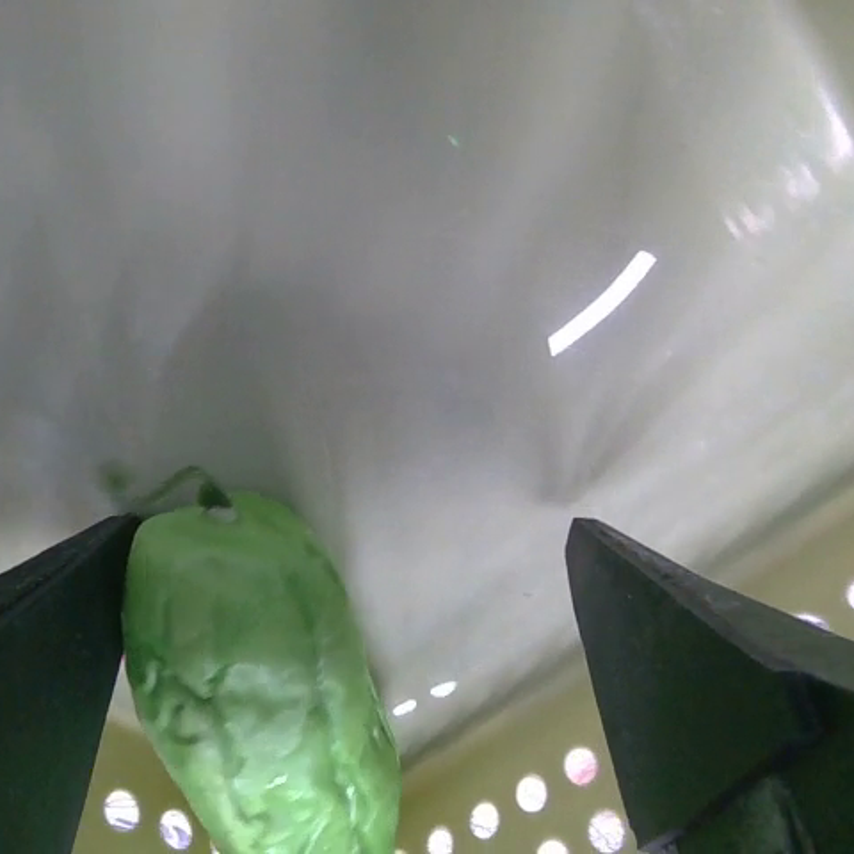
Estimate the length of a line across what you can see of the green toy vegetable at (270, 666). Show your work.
Actual size ≈ 4.0 cm
Endpoints: (138, 708), (360, 638)
Size in the image = √((360 − 138)² + (708 − 638)²) = 233 px
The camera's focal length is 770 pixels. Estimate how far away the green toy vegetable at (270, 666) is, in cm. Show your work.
Distance = focal length × actual size / size in the image = 770 × 4.0 / 233 = 13.2 cm
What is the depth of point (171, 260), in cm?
11.8
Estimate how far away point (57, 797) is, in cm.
10.9
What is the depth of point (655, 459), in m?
0.151
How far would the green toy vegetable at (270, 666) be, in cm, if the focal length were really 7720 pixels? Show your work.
Distance = focal length × actual size / size in the image = 7720 × 4.0 / 233 = 132.5 cm
